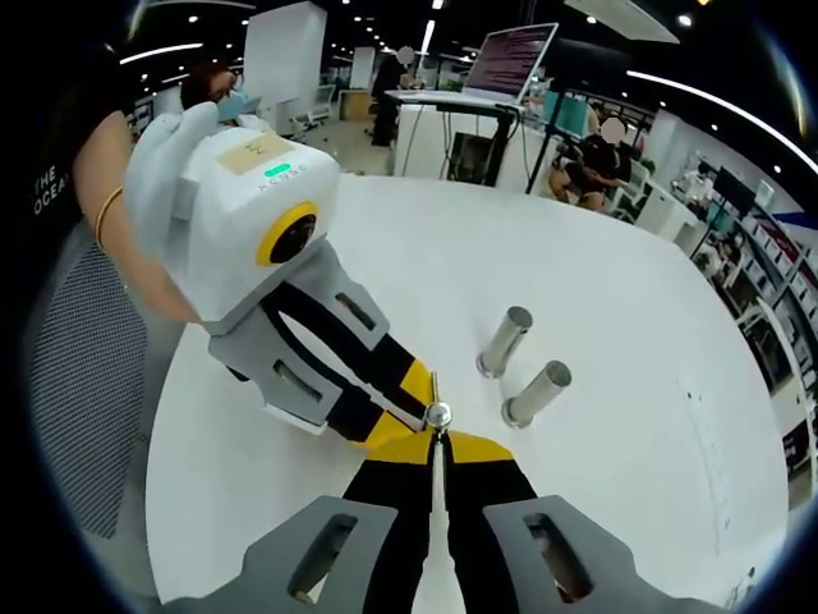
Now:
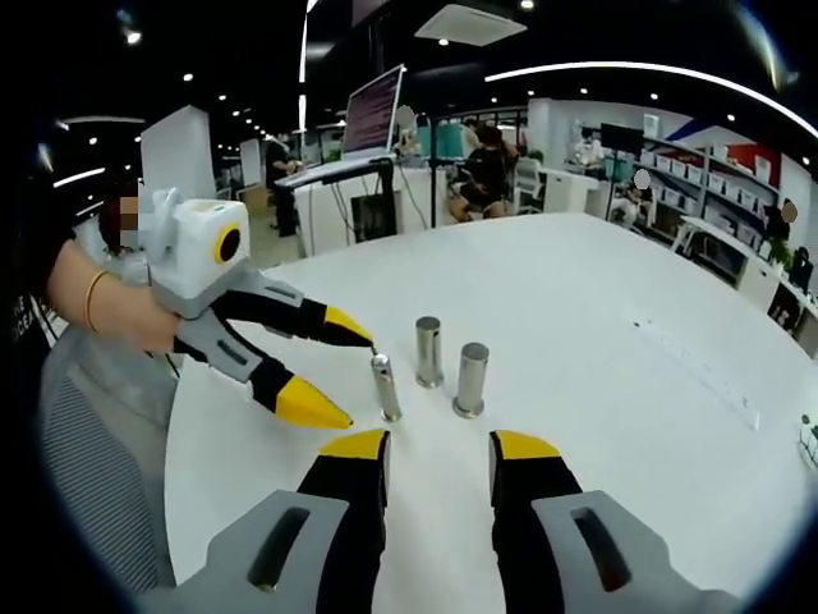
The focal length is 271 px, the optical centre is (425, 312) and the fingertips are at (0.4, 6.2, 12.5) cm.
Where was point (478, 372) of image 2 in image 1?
[549, 394]
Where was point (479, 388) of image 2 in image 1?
[539, 407]
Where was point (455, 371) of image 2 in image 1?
[523, 376]
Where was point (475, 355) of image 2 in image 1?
[558, 380]
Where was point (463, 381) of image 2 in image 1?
[528, 394]
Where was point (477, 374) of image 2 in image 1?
[547, 395]
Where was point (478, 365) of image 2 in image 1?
[554, 389]
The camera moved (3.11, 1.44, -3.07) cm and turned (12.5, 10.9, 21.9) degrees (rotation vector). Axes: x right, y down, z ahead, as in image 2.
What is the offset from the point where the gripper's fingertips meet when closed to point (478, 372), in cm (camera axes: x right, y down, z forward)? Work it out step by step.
In image 1: (549, 394)
Lens distortion: too large to triangulate
Depth ≈ 18.1 cm
Right of the camera = (x − centre x) × depth ÷ focal length = (478 − 425) × 18.1 ÷ 271 = 3.5 cm
Down from the camera = (y − centre y) × depth ÷ focal length = (372 − 312) × 18.1 ÷ 271 = 4.0 cm
From the fingertips = (right, down, depth) − fingertips = (3.5, 4.0, 18.1) − (0.4, 6.2, 12.5) = (3.1, -2.2, 5.6) cm
Is that point where the fingertips would close? no
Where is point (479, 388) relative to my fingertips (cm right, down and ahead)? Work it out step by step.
In image 1: (539, 407)
Lens distortion: too large to triangulate
Depth ≈ 19.2 cm
Right of the camera ≈ 4.0 cm
Down from the camera ≈ 5.6 cm
From the fingertips = (right, down, depth) − fingertips = (4.0, 5.6, 19.2) − (0.4, 6.2, 12.5) = (3.6, -0.6, 6.7) cm
Is that point where the fingertips would close? no
